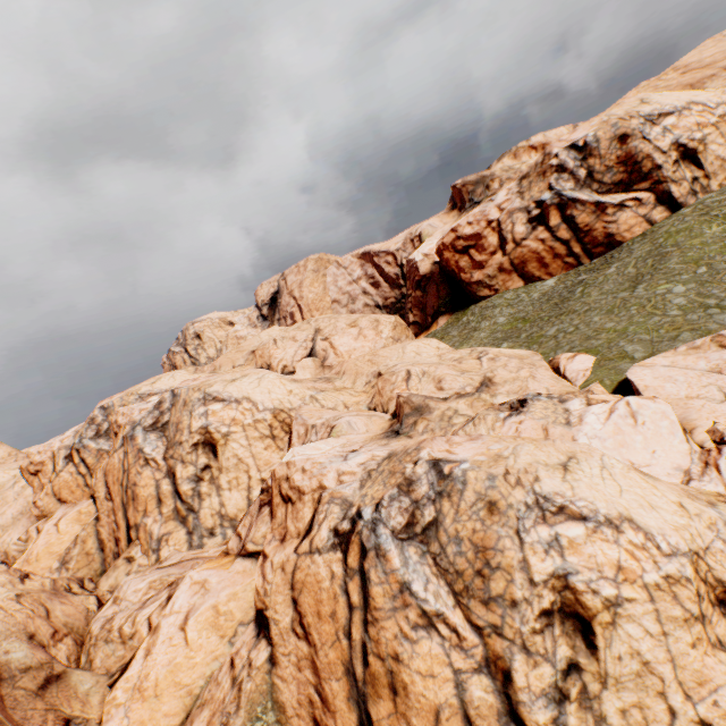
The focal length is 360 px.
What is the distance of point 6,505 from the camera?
1650 inches

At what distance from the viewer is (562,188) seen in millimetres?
41375

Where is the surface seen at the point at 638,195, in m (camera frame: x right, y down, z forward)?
(28.80, -17.52, 38.00)

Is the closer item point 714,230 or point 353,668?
point 353,668

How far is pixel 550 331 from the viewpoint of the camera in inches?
1247

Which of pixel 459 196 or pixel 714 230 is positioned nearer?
pixel 714 230

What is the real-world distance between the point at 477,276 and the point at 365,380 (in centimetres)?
2495

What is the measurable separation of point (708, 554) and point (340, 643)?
10961mm

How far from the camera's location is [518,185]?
47.2m

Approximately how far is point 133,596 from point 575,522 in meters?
22.1

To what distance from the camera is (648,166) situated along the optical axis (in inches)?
1486

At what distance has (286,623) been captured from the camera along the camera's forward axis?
12945mm

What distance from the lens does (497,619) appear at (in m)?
9.21

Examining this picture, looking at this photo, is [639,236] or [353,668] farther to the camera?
[639,236]

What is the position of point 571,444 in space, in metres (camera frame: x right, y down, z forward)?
(7.24, 2.82, 12.63)

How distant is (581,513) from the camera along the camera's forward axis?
1002 centimetres

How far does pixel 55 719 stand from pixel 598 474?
820 inches

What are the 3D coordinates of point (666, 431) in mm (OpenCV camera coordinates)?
(12193, 2758, 14586)

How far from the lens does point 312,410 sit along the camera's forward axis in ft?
98.6

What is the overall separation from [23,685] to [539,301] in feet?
150

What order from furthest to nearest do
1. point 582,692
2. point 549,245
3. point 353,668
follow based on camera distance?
1. point 549,245
2. point 353,668
3. point 582,692

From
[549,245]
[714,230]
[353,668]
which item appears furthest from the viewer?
[549,245]

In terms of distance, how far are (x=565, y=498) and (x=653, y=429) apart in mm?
7524
